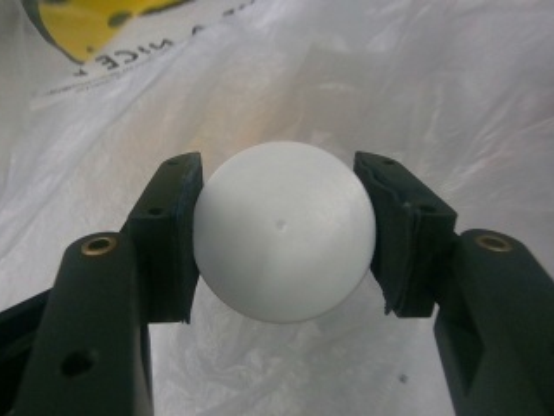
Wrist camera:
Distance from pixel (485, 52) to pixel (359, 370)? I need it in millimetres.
188 millimetres
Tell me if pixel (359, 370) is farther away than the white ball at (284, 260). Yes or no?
yes
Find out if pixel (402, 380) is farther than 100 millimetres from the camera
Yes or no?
yes
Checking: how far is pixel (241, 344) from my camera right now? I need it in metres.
0.168 metres
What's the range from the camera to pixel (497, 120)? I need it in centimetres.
19.4 centimetres
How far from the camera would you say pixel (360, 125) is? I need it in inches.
8.4 inches
